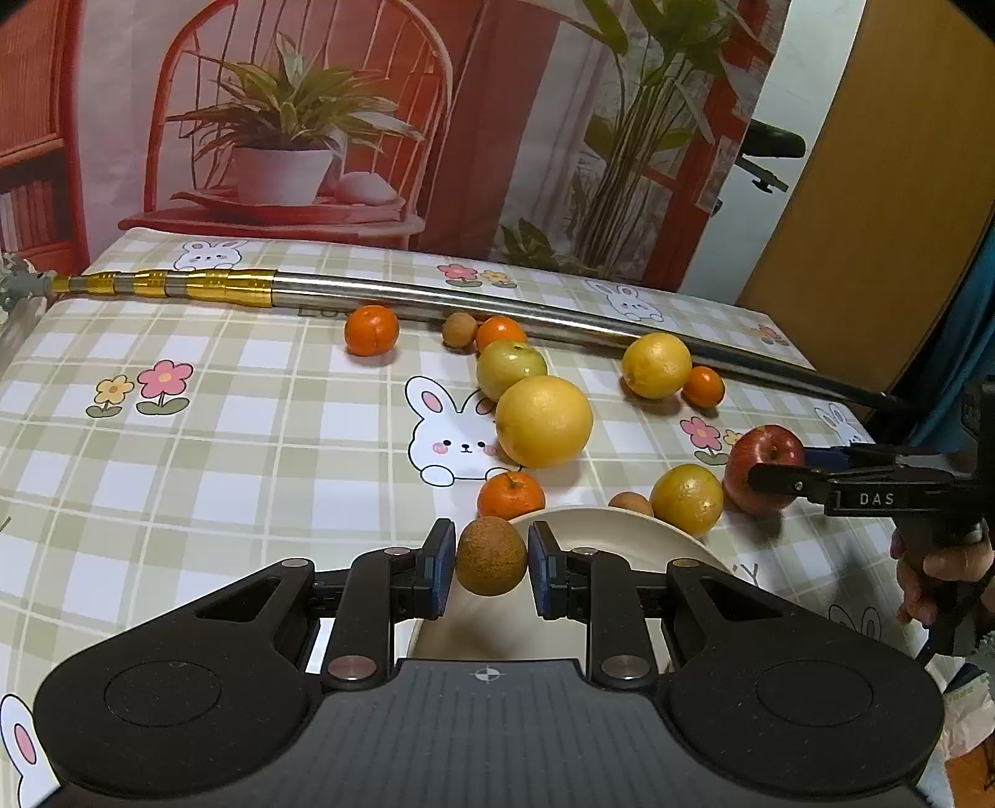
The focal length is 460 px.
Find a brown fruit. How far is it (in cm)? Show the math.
Pixel: (492, 559)
Endpoints: (491, 516), (491, 595)
Apparent size = 595 − 516 = 79 px
Physical size ≈ 2.5 cm
Distance = focal length × physical size / apparent size = 460 × 2.5 / 79 = 14.6 cm
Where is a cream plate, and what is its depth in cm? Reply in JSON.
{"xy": [489, 629], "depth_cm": 19.6}
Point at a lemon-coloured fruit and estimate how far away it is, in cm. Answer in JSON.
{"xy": [658, 360], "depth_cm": 34.5}
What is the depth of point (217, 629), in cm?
6.1
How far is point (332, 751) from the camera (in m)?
0.040
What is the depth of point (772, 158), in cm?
81.7
